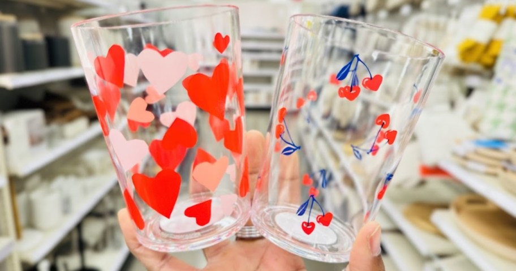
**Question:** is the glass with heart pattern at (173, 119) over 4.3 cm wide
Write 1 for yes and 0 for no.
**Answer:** 1

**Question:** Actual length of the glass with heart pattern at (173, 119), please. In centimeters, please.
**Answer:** Approx. 12.5 cm.

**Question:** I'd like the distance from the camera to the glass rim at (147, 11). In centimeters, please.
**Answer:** Approx. 21.0 cm.

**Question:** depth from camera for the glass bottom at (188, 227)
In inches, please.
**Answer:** Approx. 9.3 in.

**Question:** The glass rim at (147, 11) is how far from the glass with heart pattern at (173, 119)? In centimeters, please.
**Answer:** Approx. 5.6 cm.

